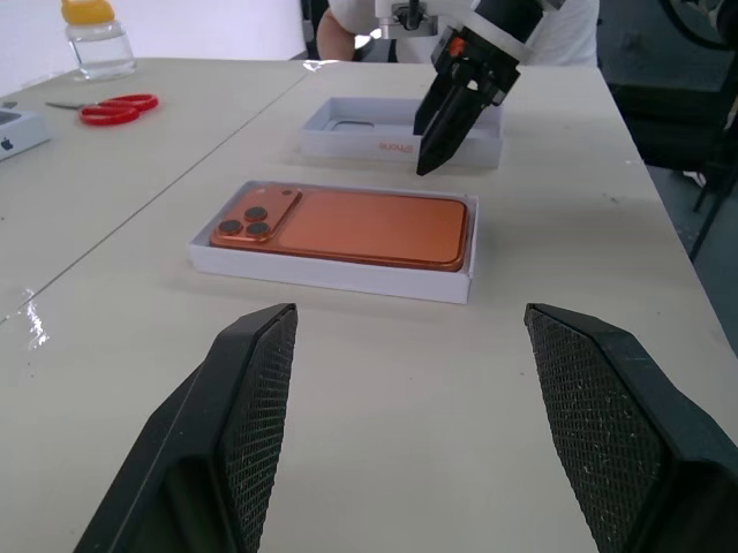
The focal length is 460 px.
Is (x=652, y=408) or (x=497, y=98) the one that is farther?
(x=497, y=98)

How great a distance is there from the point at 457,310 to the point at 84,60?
71.5cm

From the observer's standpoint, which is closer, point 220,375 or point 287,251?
point 220,375

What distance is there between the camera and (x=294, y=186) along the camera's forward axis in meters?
0.340

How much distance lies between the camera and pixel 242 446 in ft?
0.218

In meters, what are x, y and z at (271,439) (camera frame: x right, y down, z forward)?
(-0.017, 0.028, 0.080)

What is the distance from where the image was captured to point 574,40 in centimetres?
82.9

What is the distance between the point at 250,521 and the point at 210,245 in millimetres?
246

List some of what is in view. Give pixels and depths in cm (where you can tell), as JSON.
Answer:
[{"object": "lid", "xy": [345, 142]}, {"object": "white box", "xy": [446, 285], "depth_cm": 25.5}]

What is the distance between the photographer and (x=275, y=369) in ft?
0.277

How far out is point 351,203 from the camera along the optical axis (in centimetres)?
31.5

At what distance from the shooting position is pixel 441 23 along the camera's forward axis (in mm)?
341

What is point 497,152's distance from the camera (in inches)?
15.14

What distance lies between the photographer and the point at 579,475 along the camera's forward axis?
79 mm

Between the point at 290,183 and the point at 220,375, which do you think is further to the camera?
the point at 290,183

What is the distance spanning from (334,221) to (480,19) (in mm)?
174

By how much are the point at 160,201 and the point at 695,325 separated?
15.10 inches

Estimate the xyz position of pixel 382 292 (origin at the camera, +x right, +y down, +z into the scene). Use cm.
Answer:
(0.7, 0.7, 26.7)
